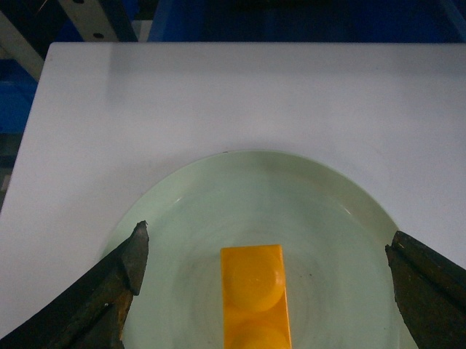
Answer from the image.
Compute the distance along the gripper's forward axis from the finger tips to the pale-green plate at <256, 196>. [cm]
7.7cm
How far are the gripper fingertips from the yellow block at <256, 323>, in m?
0.053m
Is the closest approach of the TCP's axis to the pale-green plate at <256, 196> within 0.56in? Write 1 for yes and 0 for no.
0
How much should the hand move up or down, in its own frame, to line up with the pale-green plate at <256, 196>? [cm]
down 3.2cm
